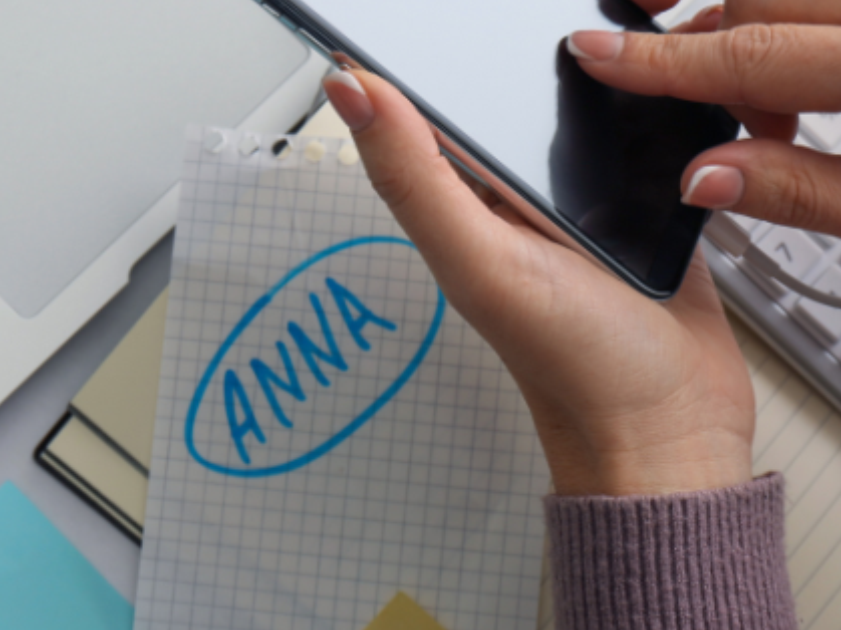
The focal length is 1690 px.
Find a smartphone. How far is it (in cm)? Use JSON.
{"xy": [460, 19], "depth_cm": 39.7}
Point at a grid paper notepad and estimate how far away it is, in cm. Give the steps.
Position in the image: (324, 432)
Opposite edges: (259, 139), (362, 626)
Size in the image = sqrt((362 - 259)**2 + (626 - 139)**2) = 498 px
True size ~ 12.6 cm
Distance from the camera = focal length * true size / size in the image = 1690 * 12.6 / 498 = 42.8 cm
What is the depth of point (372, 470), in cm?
42.8
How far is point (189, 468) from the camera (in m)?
0.43
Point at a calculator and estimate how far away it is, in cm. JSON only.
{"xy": [831, 344], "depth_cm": 42.8}
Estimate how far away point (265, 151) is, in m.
0.43
